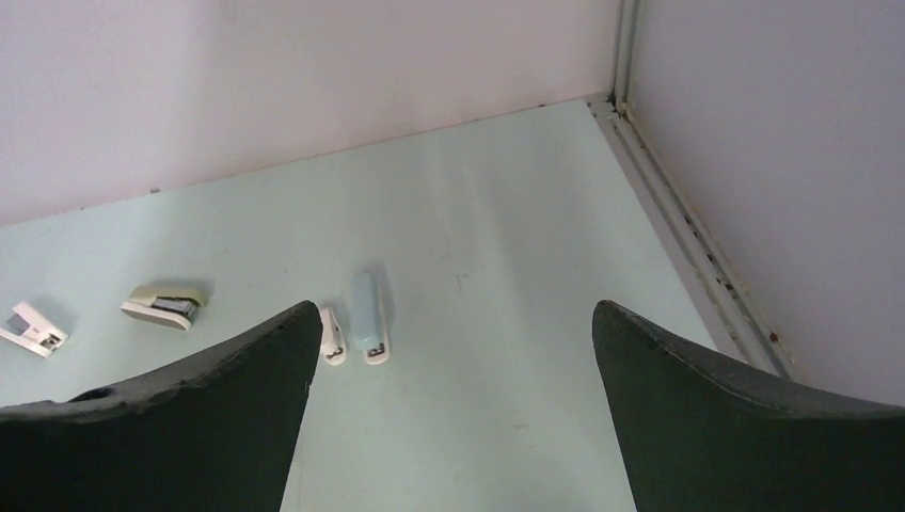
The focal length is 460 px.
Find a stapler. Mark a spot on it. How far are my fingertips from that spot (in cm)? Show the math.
Where the fingertips would meet: pixel (453, 312), depth ≈ 14.9 cm
Stapler: pixel (158, 304), depth ≈ 58.0 cm
Ahead = object depth − fingertip depth = 58.0 − 14.9 = 43.1 cm
Right of the fingertips ≈ -37.8 cm
Down from the fingertips ≈ 4.3 cm
Total distance = √(ahead² + right² + down²) = √(43.1² + (-37.8)² + 4.3²) = 57.5 cm
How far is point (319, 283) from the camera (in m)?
0.589
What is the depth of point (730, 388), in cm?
7.8
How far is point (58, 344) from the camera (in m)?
0.594
